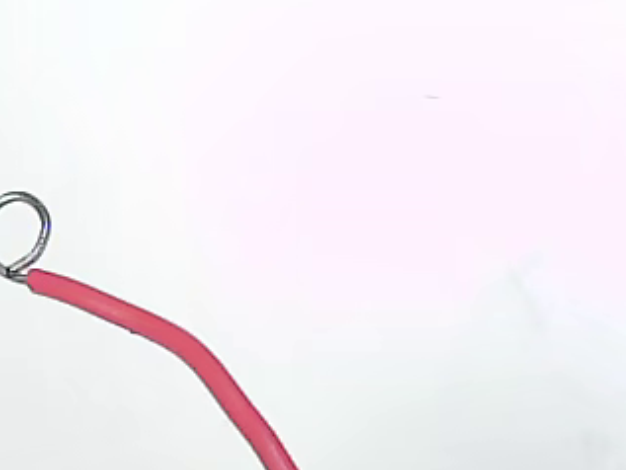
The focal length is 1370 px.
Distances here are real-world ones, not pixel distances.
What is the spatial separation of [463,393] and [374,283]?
0.096ft

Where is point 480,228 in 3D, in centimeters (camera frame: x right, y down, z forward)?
(3.4, -0.1, 27.3)

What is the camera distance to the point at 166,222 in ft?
0.933

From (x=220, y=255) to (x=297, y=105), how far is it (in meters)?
0.038

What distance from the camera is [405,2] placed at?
30.0cm

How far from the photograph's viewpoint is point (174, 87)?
0.299m

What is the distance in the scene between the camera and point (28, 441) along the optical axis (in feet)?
0.875

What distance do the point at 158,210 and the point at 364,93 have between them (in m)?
0.050

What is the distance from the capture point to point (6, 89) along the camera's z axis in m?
0.307

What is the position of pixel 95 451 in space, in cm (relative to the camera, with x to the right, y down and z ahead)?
(-4.4, 4.2, 26.3)

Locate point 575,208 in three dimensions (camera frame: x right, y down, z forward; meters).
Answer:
(0.053, -0.005, 0.272)

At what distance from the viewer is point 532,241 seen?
270mm

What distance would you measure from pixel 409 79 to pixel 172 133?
0.052 meters

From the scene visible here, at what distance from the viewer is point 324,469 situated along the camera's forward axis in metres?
0.256

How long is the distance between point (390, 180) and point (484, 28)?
0.042m

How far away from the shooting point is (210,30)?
30.5cm

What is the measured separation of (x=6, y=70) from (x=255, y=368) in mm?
99

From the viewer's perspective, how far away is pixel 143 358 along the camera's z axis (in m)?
0.271
